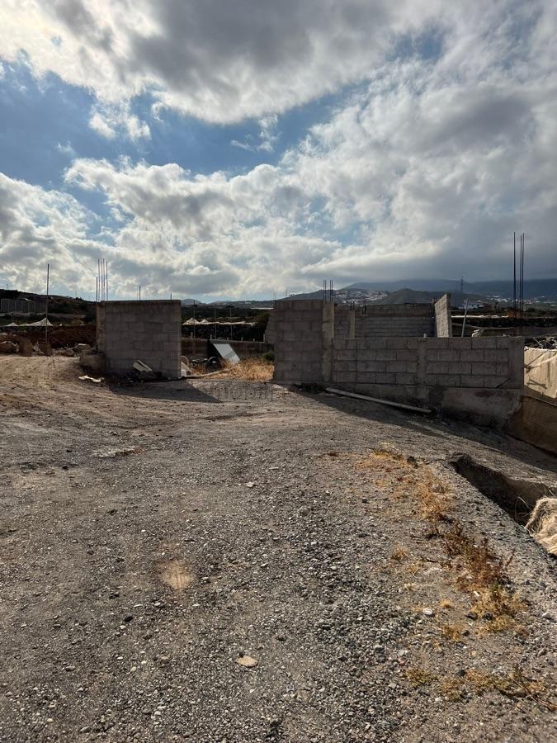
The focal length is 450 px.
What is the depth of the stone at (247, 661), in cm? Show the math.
Opposite edges: (237, 658), (256, 665)
Real size ≈ 10.5 cm
Size in the image = √((256 − 237)² + (665 − 658)²) = 20 px
Depth = focal length × real size ÷ size in the image = 450 × 10.5 ÷ 20 = 236.2 cm
